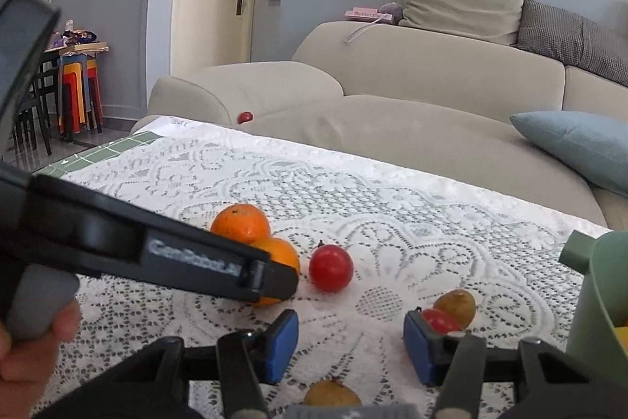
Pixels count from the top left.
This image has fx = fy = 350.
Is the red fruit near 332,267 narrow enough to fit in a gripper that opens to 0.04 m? Yep
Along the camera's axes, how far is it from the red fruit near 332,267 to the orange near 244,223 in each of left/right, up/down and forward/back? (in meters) 0.061 left; 0.028 up; 0.010 forward
